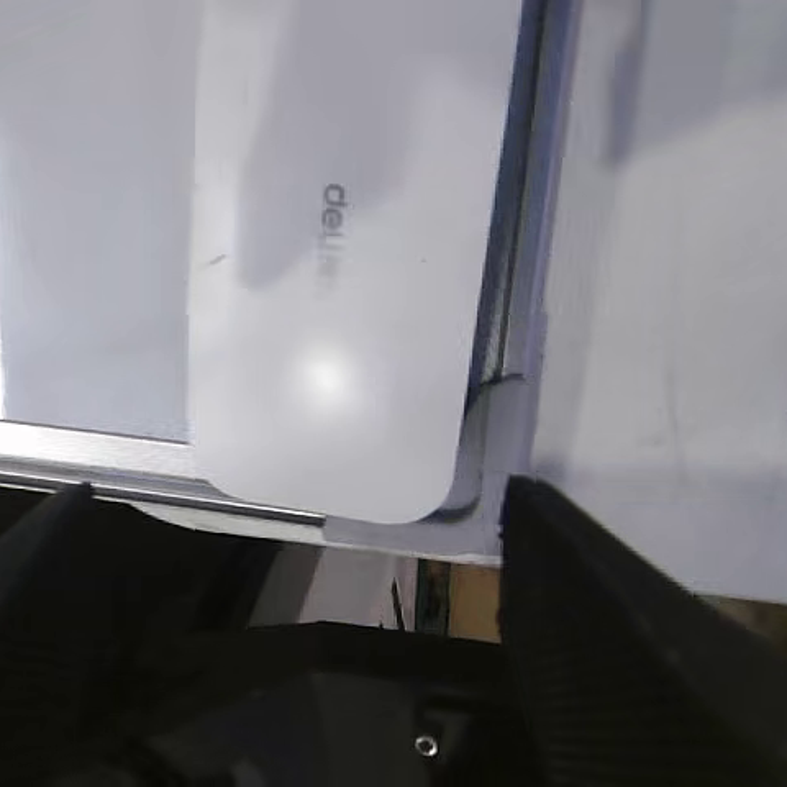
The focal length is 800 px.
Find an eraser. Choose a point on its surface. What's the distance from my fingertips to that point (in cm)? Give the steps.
Where the fingertips would meet: at (296, 532), depth ~ 12.1 cm
Eraser: at (340, 279), depth ~ 16.5 cm
Forward = object depth - fingertip depth = 16.5 - 12.1 = 4.4 cm
Right of the fingertips ~ 0.9 cm
Down from the fingertips ~ -4.3 cm
Total distance = sqrt(forward**2 + right**2 + down**2) = sqrt(4.4**2 + 0.9**2 + (-4.3)**2) = 6.2 cm
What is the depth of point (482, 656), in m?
0.246
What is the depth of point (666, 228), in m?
0.193
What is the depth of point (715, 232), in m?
0.191
